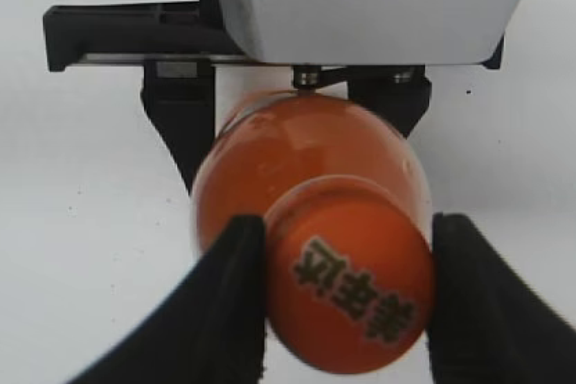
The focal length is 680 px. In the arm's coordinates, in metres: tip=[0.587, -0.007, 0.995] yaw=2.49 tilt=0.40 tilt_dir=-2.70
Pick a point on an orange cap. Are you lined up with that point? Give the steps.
Orange cap: at (348, 294)
Going straight down, the gripper lands at: (350, 269)
Error right in the picture ≈ -0.003 m
Error up in the picture ≈ 0.000 m
Picture right, in the arm's axes = (cos(yaw), sin(yaw)) = (cos(2.49), sin(2.49)) = (-0.795, 0.606)
Picture up, in the arm's axes = (-sin(yaw), cos(yaw)) = (-0.606, -0.795)
Move = error right · picture right + error up · picture up = -0.003 · (-0.795, 0.606) + 0.000 · (-0.606, -0.795) = (0.002, -0.002) m
Target = tip + move = (0.587, -0.007) + (0.002, -0.002) = (0.589, -0.009) m
Length of the move = √(0.002² + (-0.002)²) = 0.003 m
Lined up (within 0.02 m)? 0.003 < 0.02, so yes
